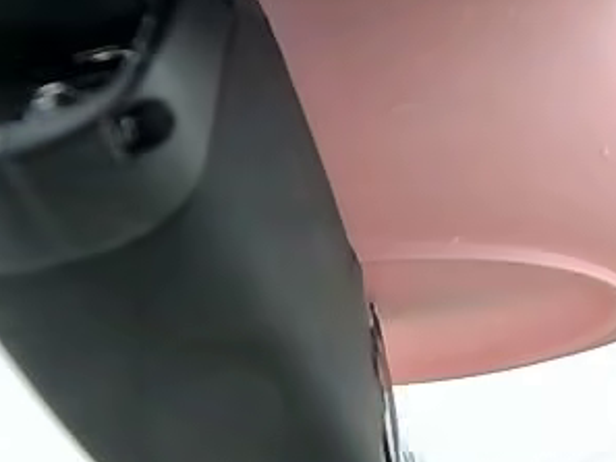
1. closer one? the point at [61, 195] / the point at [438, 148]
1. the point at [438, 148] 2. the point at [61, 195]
2
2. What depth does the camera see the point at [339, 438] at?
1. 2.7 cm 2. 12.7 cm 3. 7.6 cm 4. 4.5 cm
3
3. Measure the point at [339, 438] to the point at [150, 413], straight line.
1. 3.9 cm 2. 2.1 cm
2
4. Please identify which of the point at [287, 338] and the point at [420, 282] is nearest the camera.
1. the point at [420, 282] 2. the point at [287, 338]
2
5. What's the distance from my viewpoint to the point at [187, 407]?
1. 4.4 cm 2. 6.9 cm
2
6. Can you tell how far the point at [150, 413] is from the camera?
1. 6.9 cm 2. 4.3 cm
1
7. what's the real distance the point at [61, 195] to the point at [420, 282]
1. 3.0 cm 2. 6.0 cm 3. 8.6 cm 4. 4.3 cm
3
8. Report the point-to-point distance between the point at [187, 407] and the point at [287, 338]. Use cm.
1.3 cm
